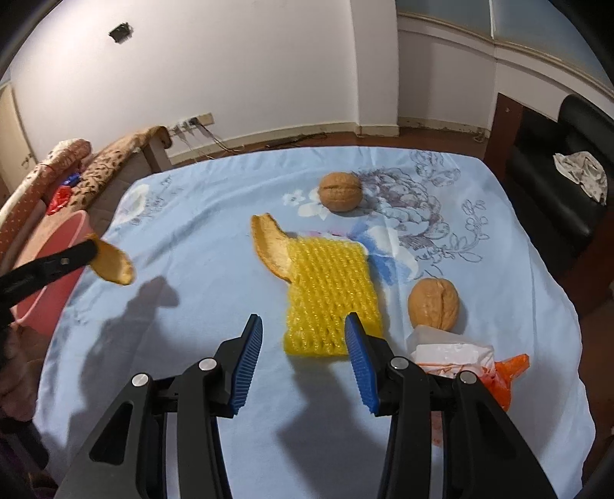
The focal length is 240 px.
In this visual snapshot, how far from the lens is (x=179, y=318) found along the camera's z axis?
6.35 inches

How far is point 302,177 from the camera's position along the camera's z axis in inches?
9.59

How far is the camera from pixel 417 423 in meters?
0.05

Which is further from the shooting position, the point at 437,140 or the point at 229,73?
the point at 437,140

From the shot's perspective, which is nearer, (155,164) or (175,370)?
(175,370)

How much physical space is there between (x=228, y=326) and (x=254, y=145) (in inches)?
63.65

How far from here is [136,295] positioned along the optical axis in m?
0.18

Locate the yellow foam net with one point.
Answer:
[329,291]

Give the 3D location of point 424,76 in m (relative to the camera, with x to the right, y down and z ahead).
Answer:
(0.875, -1.355, 1.169)

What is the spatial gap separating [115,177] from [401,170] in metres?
0.79

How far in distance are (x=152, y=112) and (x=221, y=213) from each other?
174.3cm

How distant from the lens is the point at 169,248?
0.21 metres

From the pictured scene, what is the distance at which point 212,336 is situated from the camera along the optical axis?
5.91 inches

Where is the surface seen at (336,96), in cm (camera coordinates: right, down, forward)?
(20.6, -109.8, 129.0)

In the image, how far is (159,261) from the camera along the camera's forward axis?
8.01 inches

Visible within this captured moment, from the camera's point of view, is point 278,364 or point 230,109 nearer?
point 278,364

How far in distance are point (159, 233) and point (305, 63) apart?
4.919ft

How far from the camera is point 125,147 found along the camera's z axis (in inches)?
22.73
